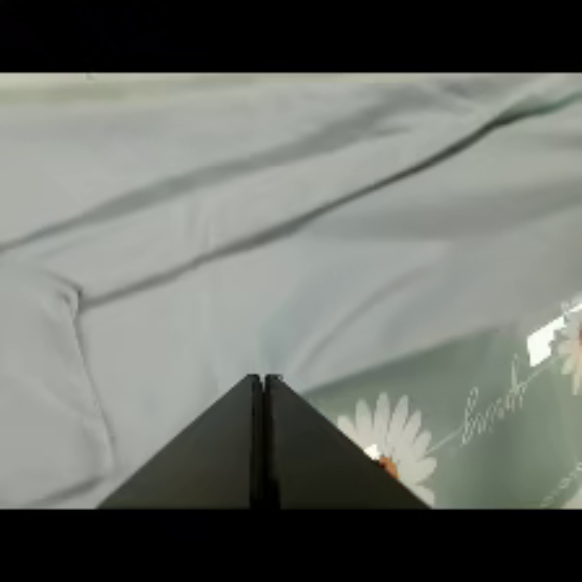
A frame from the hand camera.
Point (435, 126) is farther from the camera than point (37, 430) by 16.9 cm.
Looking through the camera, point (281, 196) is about 35.4 cm away.
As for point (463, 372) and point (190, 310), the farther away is point (463, 372).
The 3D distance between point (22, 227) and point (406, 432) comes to 28.0 cm.
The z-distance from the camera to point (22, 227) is 26.4 cm.
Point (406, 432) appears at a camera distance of 42.3 cm.
